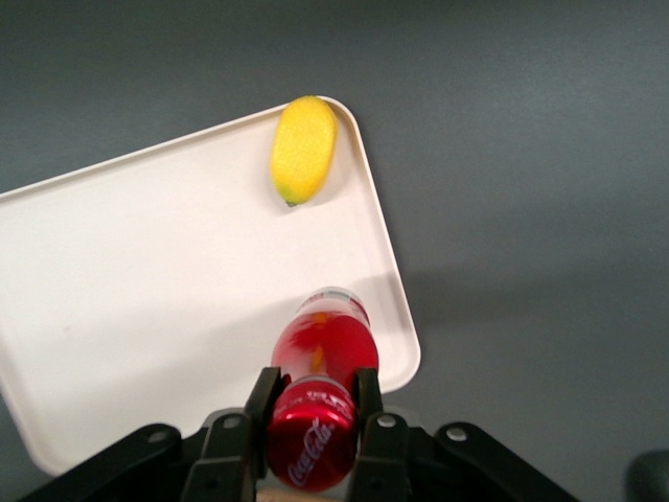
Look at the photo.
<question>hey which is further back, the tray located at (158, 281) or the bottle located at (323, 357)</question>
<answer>the tray</answer>
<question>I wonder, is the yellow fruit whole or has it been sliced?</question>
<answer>It's whole.</answer>
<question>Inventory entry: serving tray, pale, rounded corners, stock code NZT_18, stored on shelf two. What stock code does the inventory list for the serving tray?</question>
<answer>The stock code listed for the serving tray is NZT_18.</answer>
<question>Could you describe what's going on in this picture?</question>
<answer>A black gripper is holding a shiny red Coca-Cola container near the edge of a pale, rounded-corner tray. A yellow lemon-like fruit rests near one corner of the tray. Everything is set on a plain dark grey surface.</answer>
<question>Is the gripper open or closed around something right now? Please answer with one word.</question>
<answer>Closed</answer>
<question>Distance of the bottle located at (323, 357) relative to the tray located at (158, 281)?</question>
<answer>26.1 cm</answer>
